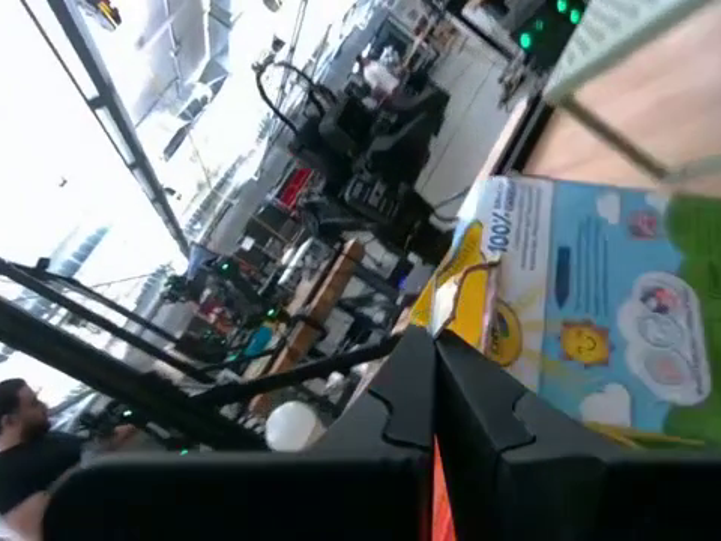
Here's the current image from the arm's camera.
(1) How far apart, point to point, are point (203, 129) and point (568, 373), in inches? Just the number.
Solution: 193.1
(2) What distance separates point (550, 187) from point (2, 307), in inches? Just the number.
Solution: 23.9
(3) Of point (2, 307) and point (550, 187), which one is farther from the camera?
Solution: point (2, 307)
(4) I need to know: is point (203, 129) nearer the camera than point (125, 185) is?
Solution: no
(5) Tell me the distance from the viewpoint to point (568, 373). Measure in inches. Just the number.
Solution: 5.1
